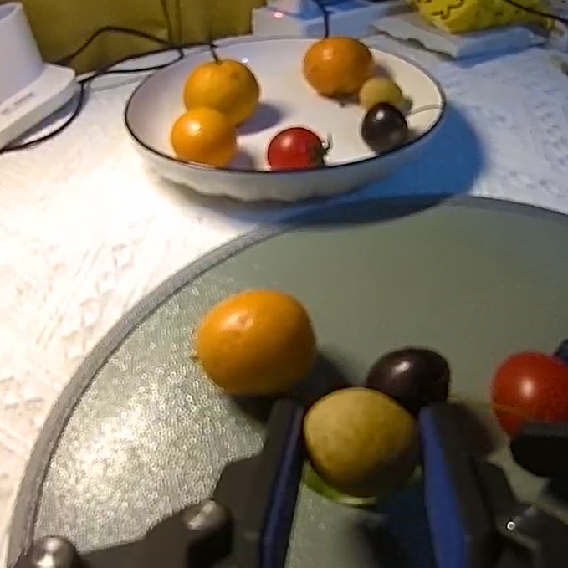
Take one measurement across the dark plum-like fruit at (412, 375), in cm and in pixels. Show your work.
True size ≈ 2.2 cm
Edges: (381, 357), (447, 396)
Size in the image = √((447 - 381)² + (396 - 357)²) = 77 px
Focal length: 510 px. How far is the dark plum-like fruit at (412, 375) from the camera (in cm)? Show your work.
Depth = focal length · true size / size in the image = 510 · 2.2 / 77 = 14.6 cm
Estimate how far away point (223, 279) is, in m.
0.197
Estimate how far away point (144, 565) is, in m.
0.064
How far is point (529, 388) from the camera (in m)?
0.140
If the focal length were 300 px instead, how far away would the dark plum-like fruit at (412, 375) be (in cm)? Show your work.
Depth = focal length · true size / size in the image = 300 · 2.2 / 77 = 8.6 cm
